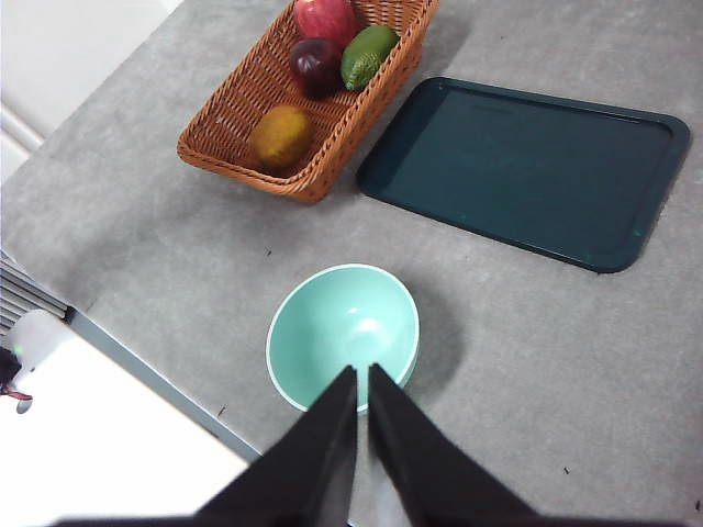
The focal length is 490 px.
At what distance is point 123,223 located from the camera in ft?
1.952

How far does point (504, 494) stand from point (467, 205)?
0.394 m

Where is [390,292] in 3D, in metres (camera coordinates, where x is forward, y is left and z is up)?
(0.391, -0.024, -0.024)

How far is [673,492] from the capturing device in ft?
0.991

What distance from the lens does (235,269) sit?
0.504m

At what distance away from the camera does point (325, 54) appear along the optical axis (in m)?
0.537

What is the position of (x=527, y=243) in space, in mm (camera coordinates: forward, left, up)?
(407, -137, 15)

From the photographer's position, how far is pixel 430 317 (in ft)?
1.351

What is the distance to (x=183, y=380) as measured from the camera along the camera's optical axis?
45.5cm

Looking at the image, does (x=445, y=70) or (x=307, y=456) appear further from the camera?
(x=445, y=70)

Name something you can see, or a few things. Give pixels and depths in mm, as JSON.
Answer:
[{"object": "brown wicker basket", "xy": [343, 142], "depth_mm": 469}, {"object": "orange-brown fruit", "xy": [282, 134], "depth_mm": 499}, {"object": "flat dark teal tray", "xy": [527, 169], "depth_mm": 448}, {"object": "red apple", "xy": [326, 18], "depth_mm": 551}, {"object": "dark red-purple fruit", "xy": [316, 62], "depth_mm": 537}, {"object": "green fruit", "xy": [368, 56], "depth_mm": 516}]

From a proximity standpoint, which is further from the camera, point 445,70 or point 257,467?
point 445,70

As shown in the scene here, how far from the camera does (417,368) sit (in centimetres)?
39.4

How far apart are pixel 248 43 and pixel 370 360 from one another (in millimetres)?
524

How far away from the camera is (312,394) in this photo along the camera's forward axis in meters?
0.384

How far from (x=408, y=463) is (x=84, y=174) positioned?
28.43 inches

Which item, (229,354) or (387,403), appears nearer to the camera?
(387,403)

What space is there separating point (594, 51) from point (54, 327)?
63.5 centimetres
